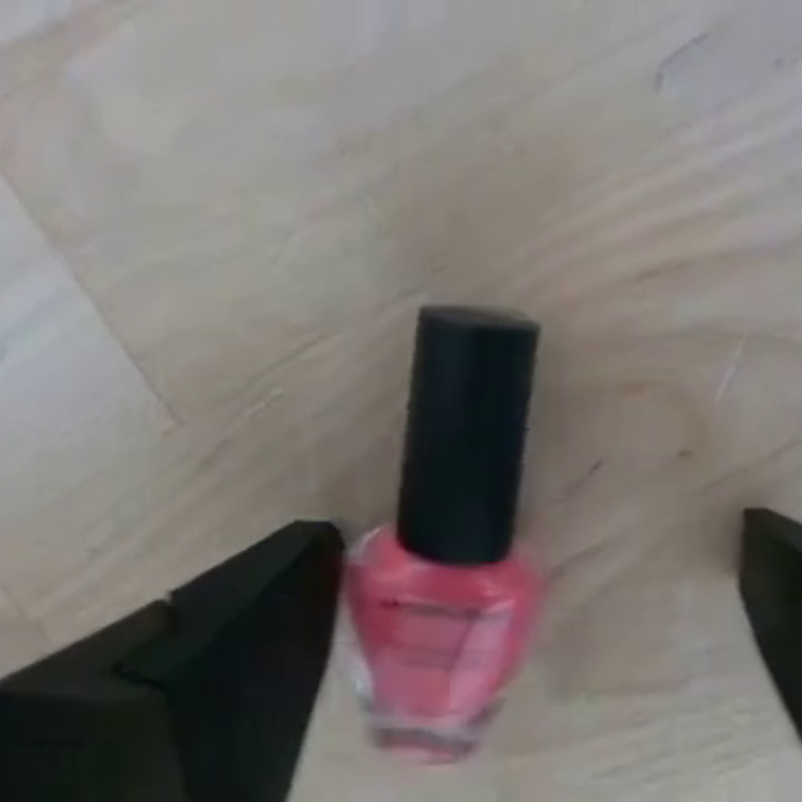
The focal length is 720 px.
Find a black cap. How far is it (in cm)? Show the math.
Position in the image: (468, 435)
Edges: (450, 561), (480, 307)
Size in the image = sqrt((480 - 450)**2 + (561 - 307)**2) = 256 px
Real size ~ 3.1 cm
Distance = focal length * real size / size in the image = 720 * 3.1 / 256 = 8.7 cm
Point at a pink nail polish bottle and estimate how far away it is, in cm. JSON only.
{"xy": [444, 636], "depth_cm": 8.9}
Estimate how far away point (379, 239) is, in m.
0.09
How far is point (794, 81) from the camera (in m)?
0.08
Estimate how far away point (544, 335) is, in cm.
8.9
